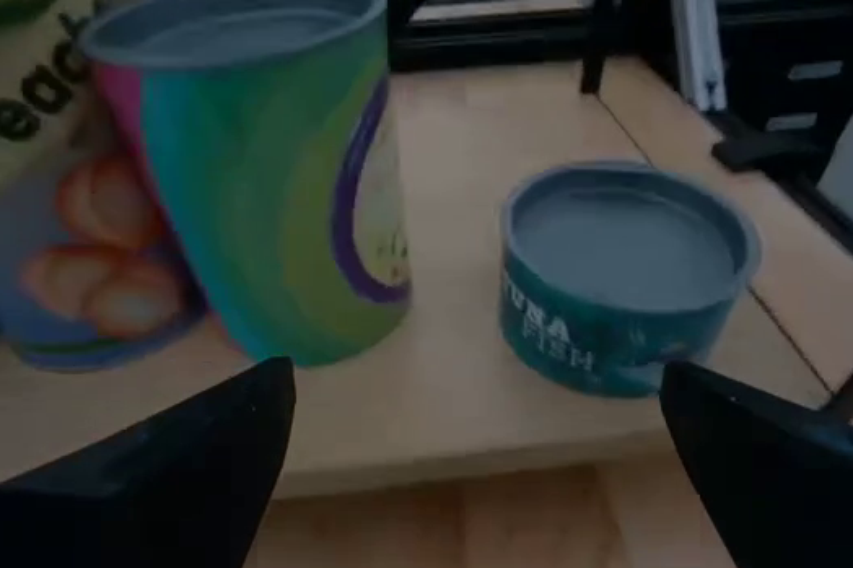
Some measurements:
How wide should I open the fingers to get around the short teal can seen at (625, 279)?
2.5 inches
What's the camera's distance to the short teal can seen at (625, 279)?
5.2 inches
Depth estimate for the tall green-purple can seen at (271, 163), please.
4.2 inches
